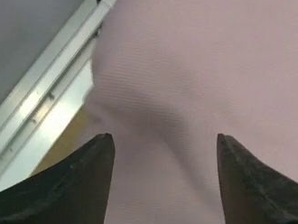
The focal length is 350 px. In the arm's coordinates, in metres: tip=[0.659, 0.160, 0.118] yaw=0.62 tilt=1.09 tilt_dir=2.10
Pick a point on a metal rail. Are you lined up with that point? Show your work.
Metal rail: pixel (40, 108)
Where the gripper would land if lowered straight down: (152, 150)
Error right in the image ~ -0.073 m
Error up in the image ~ 0.032 m
Image right, in the arm's axes = (cos(yaw), sin(yaw)) = (cos(0.62), sin(0.62)) = (0.814, 0.581)
Image up, in the arm's axes = (-sin(yaw), cos(yaw)) = (-0.581, 0.814)
Move = error right * image right + error up * image up = -0.073 * (0.814, 0.581) + 0.032 * (-0.581, 0.814) = (-0.078, -0.016) m
Target = tip + move = (0.659, 0.160) + (-0.078, -0.016) = (0.581, 0.144) m
Distance to move = sqrt((-0.078)**2 + (-0.016)**2) = 0.080 m
Lined up (within 0.02 m)? 0.080 >= 0.02, so no
